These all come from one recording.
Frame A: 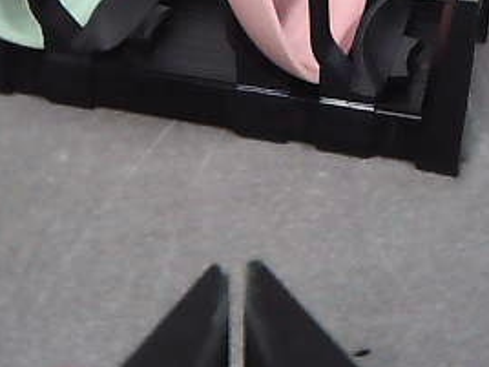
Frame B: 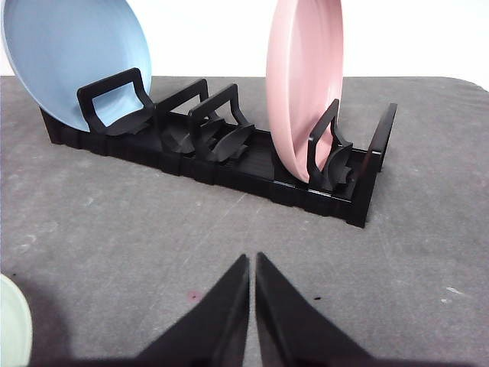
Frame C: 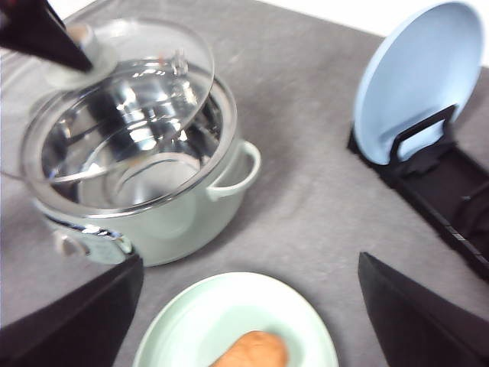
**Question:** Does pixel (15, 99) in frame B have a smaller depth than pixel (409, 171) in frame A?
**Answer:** No

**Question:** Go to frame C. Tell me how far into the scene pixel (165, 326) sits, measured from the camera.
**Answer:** Approx. 37.3 cm

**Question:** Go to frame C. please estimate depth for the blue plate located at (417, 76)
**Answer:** Approx. 43.8 cm

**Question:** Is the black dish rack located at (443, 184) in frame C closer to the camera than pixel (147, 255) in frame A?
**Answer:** No

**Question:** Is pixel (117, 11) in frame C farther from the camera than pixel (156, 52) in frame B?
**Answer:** Yes

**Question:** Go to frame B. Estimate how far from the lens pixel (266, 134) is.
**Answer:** Approx. 44.3 cm

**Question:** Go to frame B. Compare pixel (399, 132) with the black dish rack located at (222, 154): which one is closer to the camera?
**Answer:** The black dish rack located at (222, 154)

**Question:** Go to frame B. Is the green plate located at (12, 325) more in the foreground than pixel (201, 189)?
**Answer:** Yes

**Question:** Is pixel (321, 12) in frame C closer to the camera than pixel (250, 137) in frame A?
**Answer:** No

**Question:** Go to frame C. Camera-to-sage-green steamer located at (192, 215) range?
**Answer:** Approx. 36.0 cm

